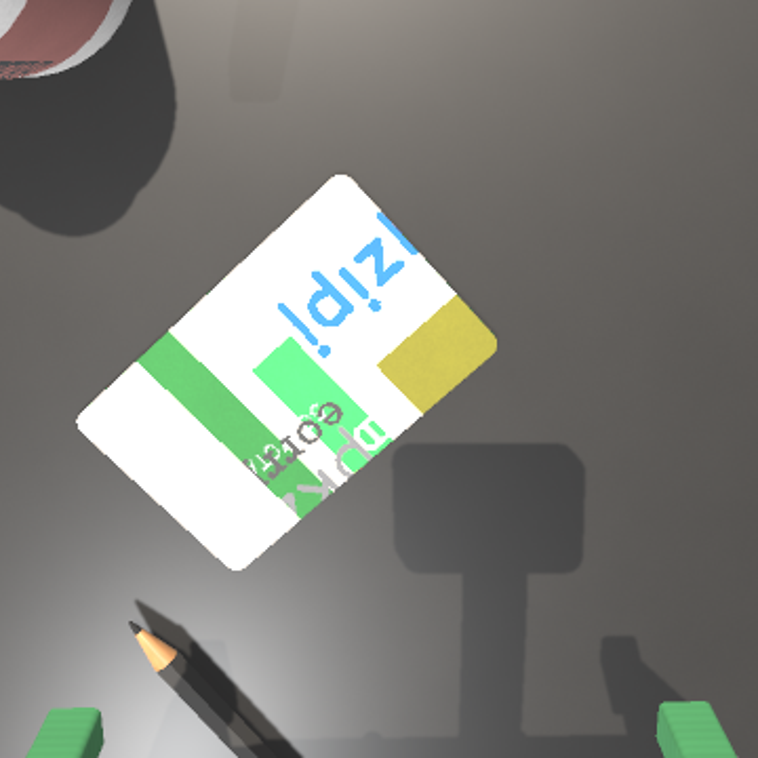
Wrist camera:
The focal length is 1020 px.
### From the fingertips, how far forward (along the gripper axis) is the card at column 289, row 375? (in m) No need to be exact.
0.08

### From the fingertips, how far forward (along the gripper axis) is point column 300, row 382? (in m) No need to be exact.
0.08

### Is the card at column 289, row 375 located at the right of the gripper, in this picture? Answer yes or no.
No.

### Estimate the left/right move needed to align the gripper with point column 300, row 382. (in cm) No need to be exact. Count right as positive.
-2

